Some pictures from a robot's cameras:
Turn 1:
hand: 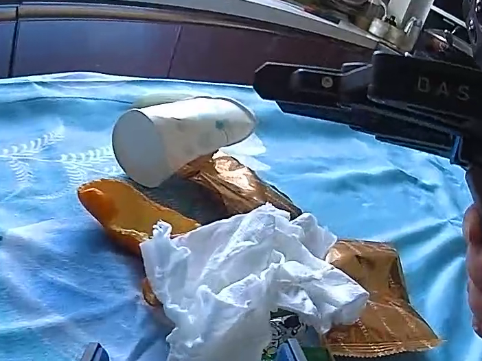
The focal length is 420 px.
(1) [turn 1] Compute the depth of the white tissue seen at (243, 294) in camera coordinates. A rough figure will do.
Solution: 162 mm.
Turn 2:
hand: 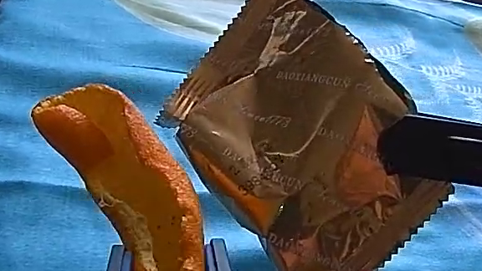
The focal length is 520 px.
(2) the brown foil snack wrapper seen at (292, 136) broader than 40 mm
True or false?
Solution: True.
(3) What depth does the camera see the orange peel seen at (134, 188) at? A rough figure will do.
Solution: 133 mm.
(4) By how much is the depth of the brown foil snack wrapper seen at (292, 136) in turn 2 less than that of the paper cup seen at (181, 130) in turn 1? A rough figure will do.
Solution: 88 mm.
